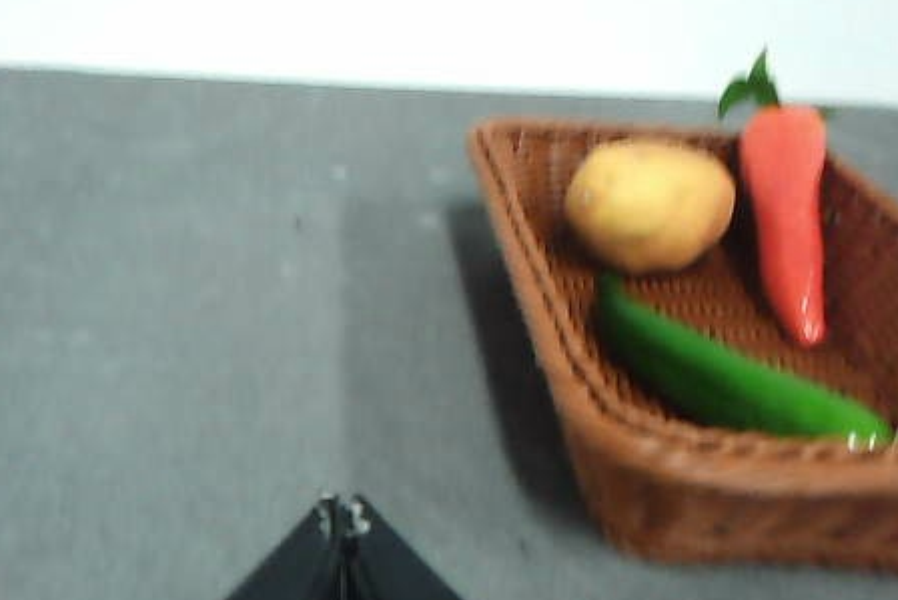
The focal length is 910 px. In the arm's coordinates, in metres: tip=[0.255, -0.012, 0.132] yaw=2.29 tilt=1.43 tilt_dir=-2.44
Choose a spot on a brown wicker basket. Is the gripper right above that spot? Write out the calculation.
Brown wicker basket: pixel (700, 472)
Spot straight below the gripper: below the picture
Offset right in the picture ≈ 0.101 m
Offset up in the picture ≈ 0.096 m
Picture right, in the arm's axes = (cos(yaw), sin(yaw)) = (cos(2.29), sin(2.29)) = (-0.659, 0.752)
Picture up, in the arm's axes = (-sin(yaw), cos(yaw)) = (-0.752, -0.659)
Move = offset right × picture right + offset up × picture up = 0.101 × (-0.659, 0.752) + 0.096 × (-0.752, -0.659) = (-0.139, 0.013) m
New position = tip + move = (0.255, -0.012) + (-0.139, 0.013) = (0.116, 0.001) m
Length of the move = √((-0.139)² + 0.013²) = 0.140 m
Lined up (within 0.02 m)? 0.140 ≥ 0.02, so no
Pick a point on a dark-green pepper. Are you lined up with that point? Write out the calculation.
Dark-green pepper: pixel (730, 378)
Spot straight below the gripper: below the picture
Offset right in the picture ≈ 0.148 m
Offset up in the picture ≈ 0.183 m
Picture right, in the arm's axes = (cos(yaw), sin(yaw)) = (cos(2.29), sin(2.29)) = (-0.659, 0.752)
Picture up, in the arm's axes = (-sin(yaw), cos(yaw)) = (-0.752, -0.659)
Move = offset right × picture right + offset up × picture up = 0.148 × (-0.659, 0.752) + 0.183 × (-0.752, -0.659) = (-0.235, -0.009) m
New position = tip + move = (0.255, -0.012) + (-0.235, -0.009) = (0.020, -0.021) m
Length of the move = √((-0.235)² + (-0.009)²) = 0.235 m
Lined up (within 0.02 m)? 0.235 ≥ 0.02, so no
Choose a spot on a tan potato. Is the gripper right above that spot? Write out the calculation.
Tan potato: pixel (650, 201)
Spot straight below the gripper: below the picture
Offset right in the picture ≈ 0.147 m
Offset up in the picture ≈ 0.297 m
Picture right, in the arm's axes = (cos(yaw), sin(yaw)) = (cos(2.29), sin(2.29)) = (-0.659, 0.752)
Picture up, in the arm's axes = (-sin(yaw), cos(yaw)) = (-0.752, -0.659)
Move = offset right × picture right + offset up × picture up = 0.147 × (-0.659, 0.752) + 0.297 × (-0.752, -0.659) = (-0.320, -0.085) m
New position = tip + move = (0.255, -0.012) + (-0.320, -0.085) = (-0.065, -0.097) m
Length of the move = √((-0.320)² + (-0.085)²) = 0.331 m
Lined up (within 0.02 m)? 0.331 ≥ 0.02, so no
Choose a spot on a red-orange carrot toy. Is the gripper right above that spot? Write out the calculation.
Red-orange carrot toy: pixel (788, 215)
Spot straight below the gripper: below the picture
Offset right in the picture ≈ 0.217 m
Offset up in the picture ≈ 0.303 m
Picture right, in the arm's axes = (cos(yaw), sin(yaw)) = (cos(2.29), sin(2.29)) = (-0.659, 0.752)
Picture up, in the arm's axes = (-sin(yaw), cos(yaw)) = (-0.752, -0.659)
Move = offset right × picture right + offset up × picture up = 0.217 × (-0.659, 0.752) + 0.303 × (-0.752, -0.659) = (-0.371, -0.036) m
New position = tip + move = (0.255, -0.012) + (-0.371, -0.036) = (-0.116, -0.048) m
Length of the move = √((-0.371)² + (-0.036)²) = 0.373 m
Lined up (within 0.02 m)? 0.373 ≥ 0.02, so no
